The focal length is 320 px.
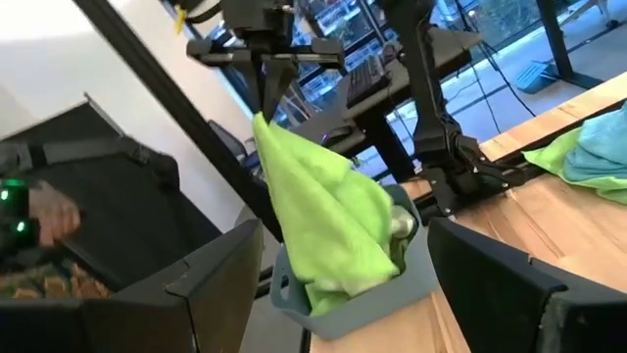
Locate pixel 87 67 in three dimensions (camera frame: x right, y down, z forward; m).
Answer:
(-1.820, -0.860, 2.467)

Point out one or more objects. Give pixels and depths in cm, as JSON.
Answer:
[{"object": "teal-grey basket", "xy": [377, 293], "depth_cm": 47.2}]

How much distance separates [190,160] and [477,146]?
2920 mm

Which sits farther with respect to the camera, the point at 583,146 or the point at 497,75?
the point at 497,75

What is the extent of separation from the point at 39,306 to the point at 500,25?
151.72 inches

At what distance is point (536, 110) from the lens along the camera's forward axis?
86.58 inches

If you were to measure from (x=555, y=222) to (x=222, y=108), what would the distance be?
345.0cm

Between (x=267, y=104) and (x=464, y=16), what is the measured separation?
346.1cm

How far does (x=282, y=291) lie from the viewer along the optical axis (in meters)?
0.553

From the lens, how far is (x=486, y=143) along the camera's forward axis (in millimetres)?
720

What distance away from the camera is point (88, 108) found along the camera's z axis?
7.298 feet

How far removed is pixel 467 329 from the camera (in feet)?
0.274

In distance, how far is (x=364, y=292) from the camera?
47.3 centimetres

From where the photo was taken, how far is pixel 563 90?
86.20 inches

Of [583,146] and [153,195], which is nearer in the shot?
[583,146]

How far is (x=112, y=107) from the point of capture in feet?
8.248

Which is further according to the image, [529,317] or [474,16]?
[474,16]

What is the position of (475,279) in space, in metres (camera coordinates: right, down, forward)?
(0.039, 0.026, 0.079)
